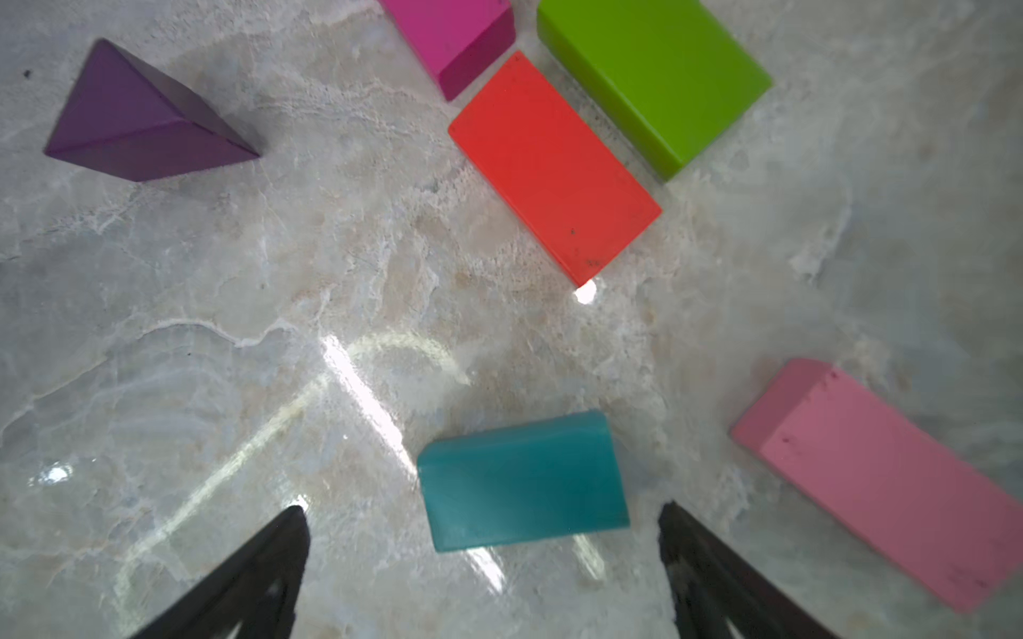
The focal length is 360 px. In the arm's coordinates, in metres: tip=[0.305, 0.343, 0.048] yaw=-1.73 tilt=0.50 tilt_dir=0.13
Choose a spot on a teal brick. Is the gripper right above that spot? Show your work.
Teal brick: pixel (522, 480)
Where the gripper would land: (499, 495)
Error right in the image ≈ 0.007 m
Error up in the image ≈ 0.005 m
Image right, in the arm's axes = (cos(yaw), sin(yaw)) = (cos(-1.73), sin(-1.73)) = (-0.159, -0.987)
Image up, in the arm's axes = (-sin(yaw), cos(yaw)) = (0.987, -0.159)
Move = error right × image right + error up × image up = 0.007 × (-0.159, -0.987) + 0.005 × (0.987, -0.159) = (0.004, -0.008) m
Target = tip + move = (0.305, 0.343) + (0.004, -0.008) = (0.309, 0.335) m
Length of the move = √(0.004² + (-0.008)²) = 0.009 m
Lined up (within 0.02 m)? 0.009 < 0.02, so yes
